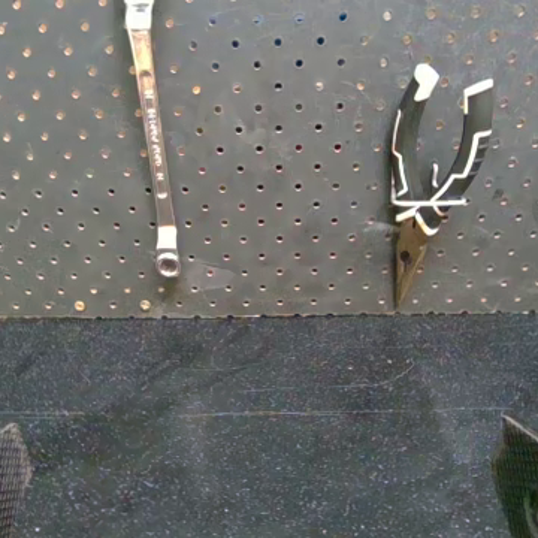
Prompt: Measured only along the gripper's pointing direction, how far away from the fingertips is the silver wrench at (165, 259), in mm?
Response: about 236mm

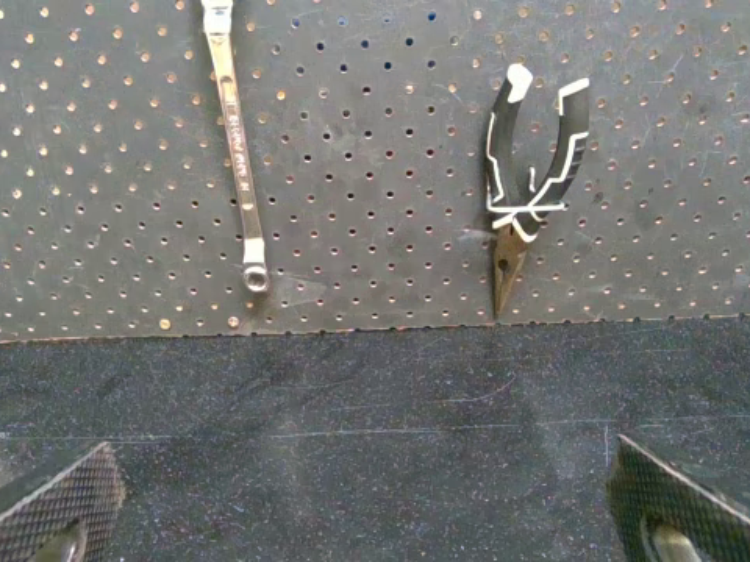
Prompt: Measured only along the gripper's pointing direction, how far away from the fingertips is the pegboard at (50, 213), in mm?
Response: about 240mm

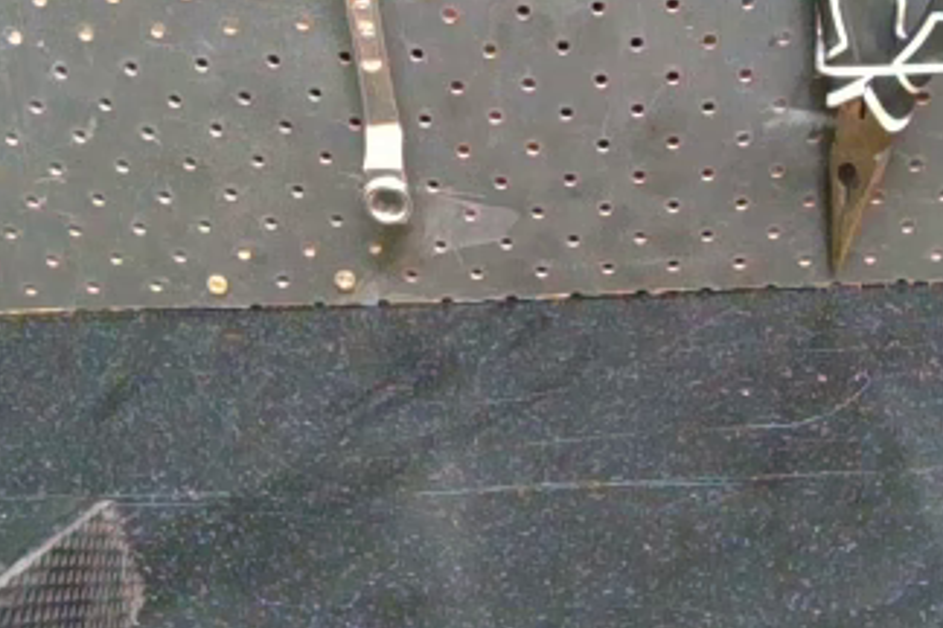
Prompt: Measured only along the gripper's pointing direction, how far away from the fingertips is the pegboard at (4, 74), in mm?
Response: about 240mm

